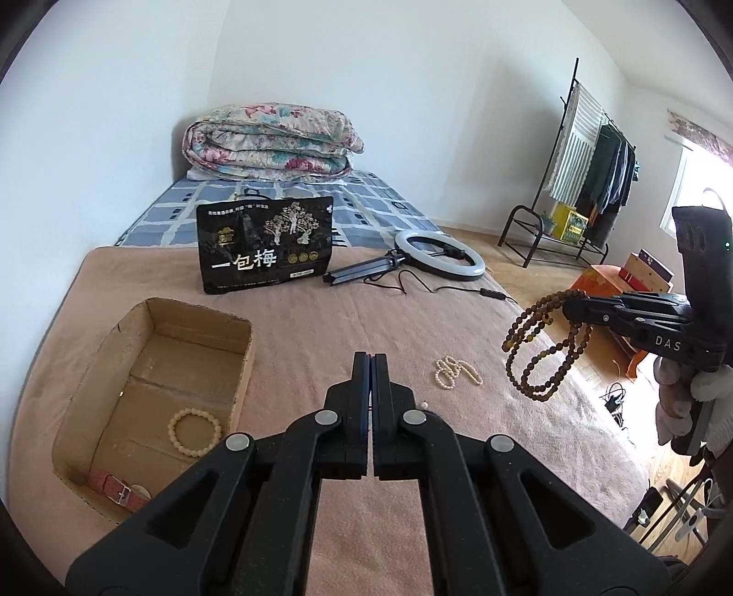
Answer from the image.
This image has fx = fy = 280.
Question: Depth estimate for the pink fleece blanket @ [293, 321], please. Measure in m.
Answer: Maybe 0.42 metres.

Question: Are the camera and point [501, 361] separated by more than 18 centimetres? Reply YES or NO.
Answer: YES

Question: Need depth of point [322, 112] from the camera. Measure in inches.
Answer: Looks like 38 inches.

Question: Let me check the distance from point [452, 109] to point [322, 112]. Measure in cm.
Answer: About 102 centimetres.

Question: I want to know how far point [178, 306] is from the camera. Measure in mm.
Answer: I'd say 296 millimetres.

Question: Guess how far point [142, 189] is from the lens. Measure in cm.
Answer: 62 centimetres, roughly.

